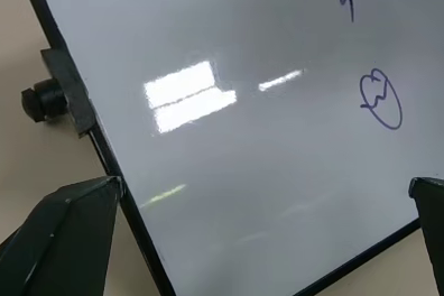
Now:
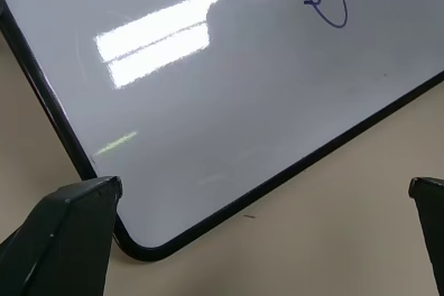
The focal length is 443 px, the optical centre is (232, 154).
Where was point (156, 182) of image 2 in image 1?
[218, 278]
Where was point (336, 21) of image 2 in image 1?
[391, 123]
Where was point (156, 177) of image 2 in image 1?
[218, 273]
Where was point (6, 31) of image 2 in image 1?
[95, 139]
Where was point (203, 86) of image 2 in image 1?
[265, 187]
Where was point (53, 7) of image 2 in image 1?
[136, 116]
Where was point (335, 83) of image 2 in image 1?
[390, 183]
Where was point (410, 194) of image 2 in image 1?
on the gripper
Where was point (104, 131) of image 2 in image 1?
[174, 229]
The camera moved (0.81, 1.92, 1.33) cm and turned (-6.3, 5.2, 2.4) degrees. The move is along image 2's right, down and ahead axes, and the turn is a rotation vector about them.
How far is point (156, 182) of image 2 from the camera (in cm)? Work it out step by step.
In image 1: (218, 278)
Lens distortion: small
With the camera's turn undone = (218, 278) rotated by (6.3, -5.2, -2.4) degrees = (182, 229)
Disparity in y = 229 - 182 = 47 px
Pixels from centre = 229 - 154 = 75 px
Depth = (focal length * move down - pixels from centre * move ahead) / disparity = (443 * 1.92 - 75 * 1.33) / 47 = (850.56 - 99.75) / 47 = 750.81 / 47 = 16.0 cm
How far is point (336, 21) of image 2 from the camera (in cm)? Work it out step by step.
In image 1: (391, 123)
Lens distortion: small
With the camera's turn undone = (391, 123) rotated by (6.3, -5.2, -2.4) degrees = (346, 69)
Disparity in y = 69 - 21 = 48 px
Pixels from centre = 69 - 154 = -85 px
Depth = (focal length * move down - pixels from centre * move ahead) / disparity = (443 * 1.92 - (-85) * 1.33) / 48 = (850.56 - (-113.05)) / 48 = 963.61 / 48 = 20.1 cm
